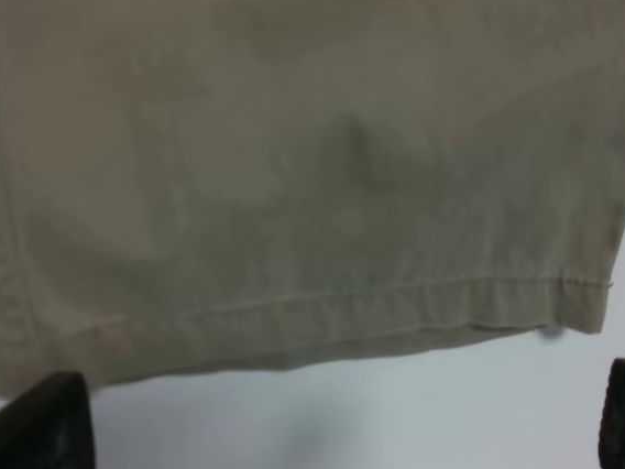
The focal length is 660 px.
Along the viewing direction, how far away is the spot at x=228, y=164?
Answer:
around 20.0 centimetres
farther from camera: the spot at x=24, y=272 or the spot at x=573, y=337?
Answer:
the spot at x=573, y=337
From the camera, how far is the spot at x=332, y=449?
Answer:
around 26.1 centimetres
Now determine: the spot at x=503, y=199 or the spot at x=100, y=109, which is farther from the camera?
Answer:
the spot at x=503, y=199
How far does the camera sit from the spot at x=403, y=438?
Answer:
around 27.1 centimetres
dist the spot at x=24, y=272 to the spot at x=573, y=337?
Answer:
around 21.5 centimetres
